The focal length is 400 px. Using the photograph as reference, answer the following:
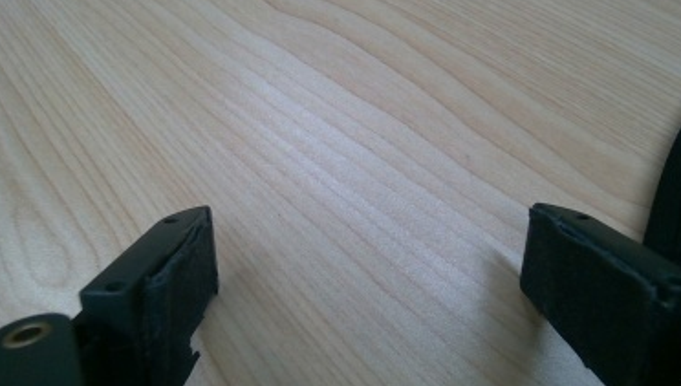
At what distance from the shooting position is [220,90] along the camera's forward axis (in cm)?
13.5

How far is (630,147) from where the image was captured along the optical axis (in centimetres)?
12.6

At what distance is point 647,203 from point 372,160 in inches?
3.16

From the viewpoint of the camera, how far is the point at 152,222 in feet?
0.361

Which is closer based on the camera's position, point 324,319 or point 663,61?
point 324,319

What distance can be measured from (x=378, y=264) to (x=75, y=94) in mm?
115

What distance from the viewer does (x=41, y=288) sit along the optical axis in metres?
0.100

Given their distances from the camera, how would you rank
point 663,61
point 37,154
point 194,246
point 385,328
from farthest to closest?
point 663,61
point 37,154
point 385,328
point 194,246

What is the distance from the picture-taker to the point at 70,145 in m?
0.122

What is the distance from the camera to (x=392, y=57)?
14.4cm

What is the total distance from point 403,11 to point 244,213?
10.3 cm

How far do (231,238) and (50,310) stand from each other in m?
0.047

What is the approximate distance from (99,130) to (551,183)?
14.1 centimetres

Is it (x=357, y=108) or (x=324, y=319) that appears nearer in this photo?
(x=324, y=319)

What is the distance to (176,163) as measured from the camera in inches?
4.71

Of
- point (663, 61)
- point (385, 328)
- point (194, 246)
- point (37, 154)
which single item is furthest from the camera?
point (663, 61)

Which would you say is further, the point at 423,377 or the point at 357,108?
the point at 357,108

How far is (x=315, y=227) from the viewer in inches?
4.34

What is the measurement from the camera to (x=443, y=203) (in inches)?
4.52

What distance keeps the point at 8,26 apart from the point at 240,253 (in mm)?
134

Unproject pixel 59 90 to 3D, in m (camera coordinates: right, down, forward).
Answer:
(-0.095, -0.035, 0.133)

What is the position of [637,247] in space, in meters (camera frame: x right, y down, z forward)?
(0.051, 0.010, 0.069)

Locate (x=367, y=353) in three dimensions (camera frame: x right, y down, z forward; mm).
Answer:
(6, 38, 94)
